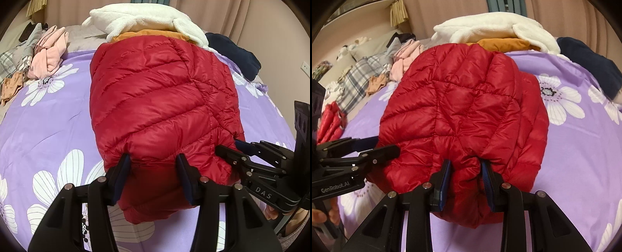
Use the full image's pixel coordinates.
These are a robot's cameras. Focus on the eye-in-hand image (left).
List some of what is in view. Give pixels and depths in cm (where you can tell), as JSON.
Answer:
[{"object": "jacket", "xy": [159, 93], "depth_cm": 11.7}, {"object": "bedspread", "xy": [48, 126]}]

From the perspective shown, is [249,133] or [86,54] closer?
[249,133]

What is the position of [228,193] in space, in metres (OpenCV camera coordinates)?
(0.052, 0.047, 0.063)

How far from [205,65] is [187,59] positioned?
3.1 centimetres

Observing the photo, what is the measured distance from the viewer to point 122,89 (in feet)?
0.38

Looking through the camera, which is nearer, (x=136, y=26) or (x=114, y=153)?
(x=114, y=153)

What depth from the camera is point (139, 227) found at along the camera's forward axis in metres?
0.12

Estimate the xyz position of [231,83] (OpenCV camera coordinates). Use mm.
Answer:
(126, -72, 158)

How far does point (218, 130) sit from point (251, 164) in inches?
2.53

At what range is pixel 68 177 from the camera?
14.0cm

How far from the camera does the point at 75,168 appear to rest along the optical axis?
15.2cm

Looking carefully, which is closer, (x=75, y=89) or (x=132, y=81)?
(x=132, y=81)

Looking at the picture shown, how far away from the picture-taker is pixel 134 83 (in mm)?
117

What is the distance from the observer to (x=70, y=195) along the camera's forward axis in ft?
0.17

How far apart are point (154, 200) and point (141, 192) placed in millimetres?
16

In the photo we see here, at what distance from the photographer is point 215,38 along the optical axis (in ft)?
1.34

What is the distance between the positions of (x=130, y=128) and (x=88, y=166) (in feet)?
0.37

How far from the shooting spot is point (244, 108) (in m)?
0.32
